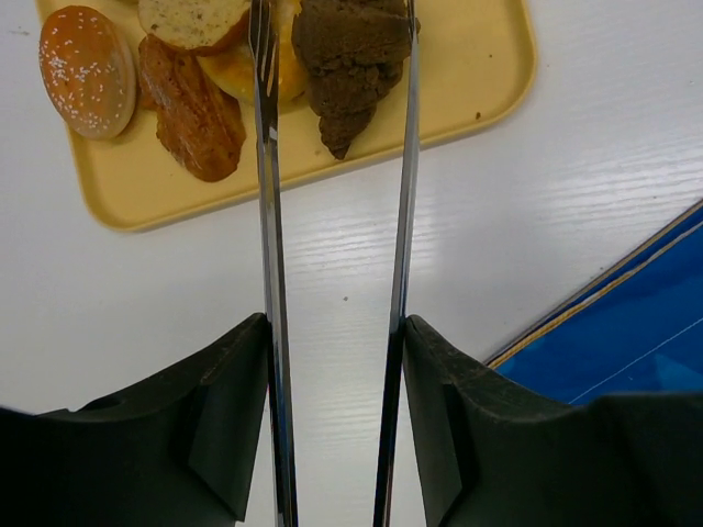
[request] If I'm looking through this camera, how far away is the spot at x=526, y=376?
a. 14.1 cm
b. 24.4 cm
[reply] b
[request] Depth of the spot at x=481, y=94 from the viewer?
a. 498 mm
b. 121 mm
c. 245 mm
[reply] c
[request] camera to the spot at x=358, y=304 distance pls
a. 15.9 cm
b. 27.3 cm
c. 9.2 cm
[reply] b
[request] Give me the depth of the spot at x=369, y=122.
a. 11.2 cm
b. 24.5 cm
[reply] b
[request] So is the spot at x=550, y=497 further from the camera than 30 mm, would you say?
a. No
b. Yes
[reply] b
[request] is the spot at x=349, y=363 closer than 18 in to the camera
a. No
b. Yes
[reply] b
